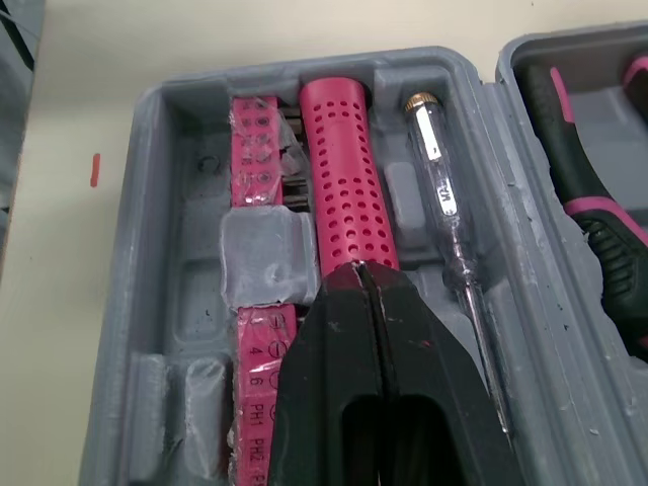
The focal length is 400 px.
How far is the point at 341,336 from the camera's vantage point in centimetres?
6.5

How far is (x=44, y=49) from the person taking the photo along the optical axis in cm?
19.1

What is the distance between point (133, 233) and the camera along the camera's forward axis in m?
0.120

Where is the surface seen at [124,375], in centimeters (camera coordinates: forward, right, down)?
(10.4, -5.3, 3.4)

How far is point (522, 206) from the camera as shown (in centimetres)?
11.3

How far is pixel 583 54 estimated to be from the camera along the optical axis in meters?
0.141

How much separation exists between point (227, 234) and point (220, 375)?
40mm

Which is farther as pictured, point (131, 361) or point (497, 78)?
point (497, 78)

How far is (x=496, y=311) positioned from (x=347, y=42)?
13.0 centimetres

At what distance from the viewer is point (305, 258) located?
11.6cm

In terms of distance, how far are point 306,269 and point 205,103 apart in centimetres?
7.7

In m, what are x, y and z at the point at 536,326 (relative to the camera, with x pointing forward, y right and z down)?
(0.100, 0.053, 0.021)

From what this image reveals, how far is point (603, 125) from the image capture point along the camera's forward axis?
5.38 inches

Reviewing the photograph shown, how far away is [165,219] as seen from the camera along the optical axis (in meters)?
0.131

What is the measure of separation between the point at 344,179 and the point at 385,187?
0.66 inches

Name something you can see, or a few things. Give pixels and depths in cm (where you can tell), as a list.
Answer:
- pink perforated handle [349,172]: 12.3 cm
- clear tester screwdriver [446,203]

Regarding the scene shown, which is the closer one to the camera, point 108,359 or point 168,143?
point 108,359

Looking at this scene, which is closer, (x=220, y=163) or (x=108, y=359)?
(x=108, y=359)
